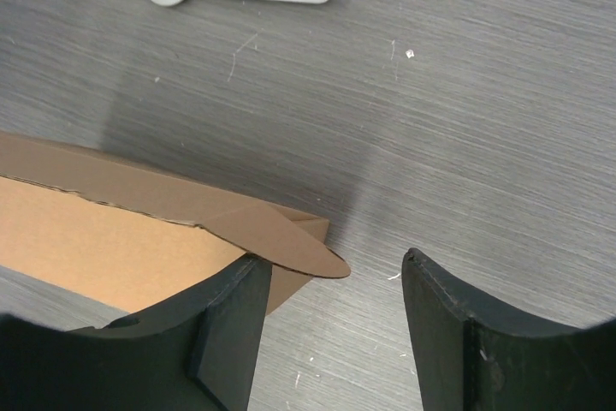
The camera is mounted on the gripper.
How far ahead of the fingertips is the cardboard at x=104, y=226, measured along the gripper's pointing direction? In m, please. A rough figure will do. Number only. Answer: 0.03
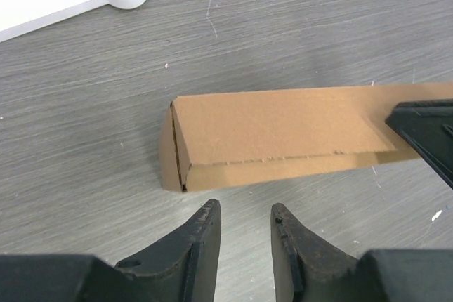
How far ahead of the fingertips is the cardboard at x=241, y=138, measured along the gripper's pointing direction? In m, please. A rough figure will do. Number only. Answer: 0.06
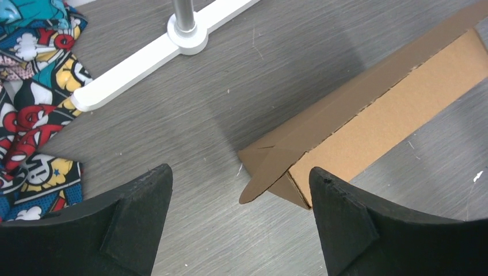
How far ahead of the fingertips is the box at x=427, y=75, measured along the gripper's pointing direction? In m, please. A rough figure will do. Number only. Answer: 0.12
